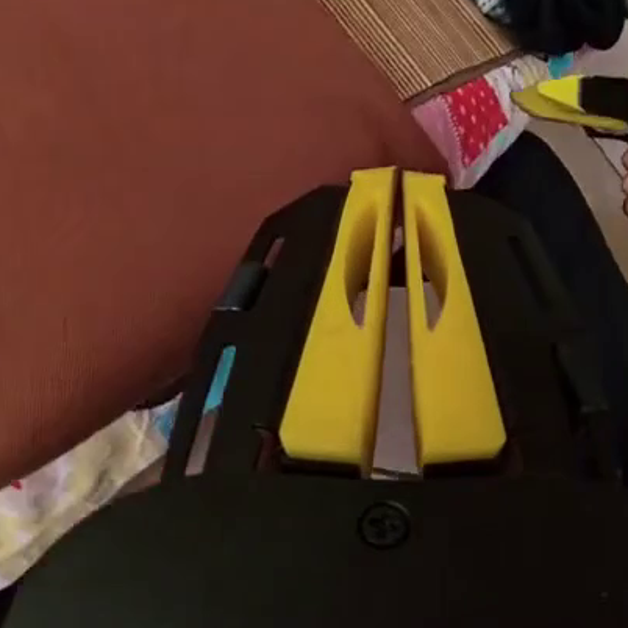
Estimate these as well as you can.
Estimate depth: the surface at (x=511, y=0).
About 474 mm.
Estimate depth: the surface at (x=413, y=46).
About 410 mm.
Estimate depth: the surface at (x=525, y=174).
About 506 mm.
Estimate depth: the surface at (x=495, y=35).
About 516 mm.
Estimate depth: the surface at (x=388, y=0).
About 409 mm.
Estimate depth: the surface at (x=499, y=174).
About 520 mm.
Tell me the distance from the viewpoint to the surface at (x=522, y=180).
About 505 mm.
